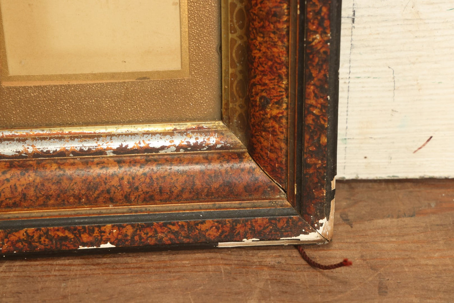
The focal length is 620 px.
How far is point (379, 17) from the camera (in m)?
0.459
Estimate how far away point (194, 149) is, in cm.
40.1
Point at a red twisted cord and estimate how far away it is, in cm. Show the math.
Location: (318, 264)
Endpoints: (295, 247), (349, 266)
Size in pixels = √((349 − 295)² + (266 − 247)²) = 57 px
Real size ≈ 3.4 cm
Depth = focal length × real size ÷ size in pixels = 620 × 3.4 ÷ 57 = 37.0 cm
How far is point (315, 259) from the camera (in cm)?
38.2
